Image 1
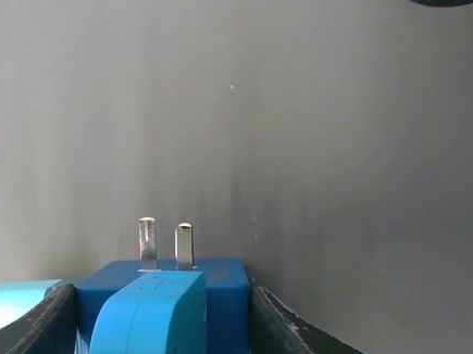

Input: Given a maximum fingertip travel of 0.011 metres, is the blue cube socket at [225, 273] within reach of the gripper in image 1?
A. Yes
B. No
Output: B. No
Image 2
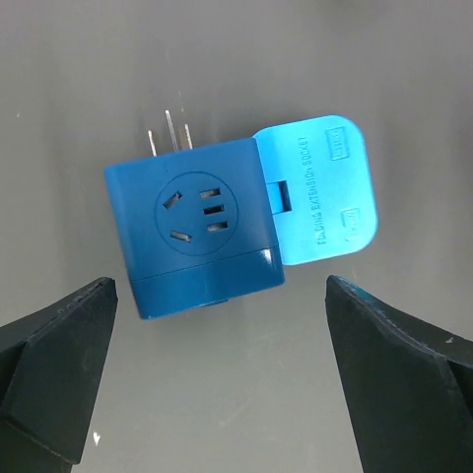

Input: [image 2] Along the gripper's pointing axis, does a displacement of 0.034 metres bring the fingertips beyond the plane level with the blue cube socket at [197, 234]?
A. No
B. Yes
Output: B. Yes
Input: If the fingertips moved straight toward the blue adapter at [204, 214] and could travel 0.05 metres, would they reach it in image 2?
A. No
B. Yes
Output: B. Yes
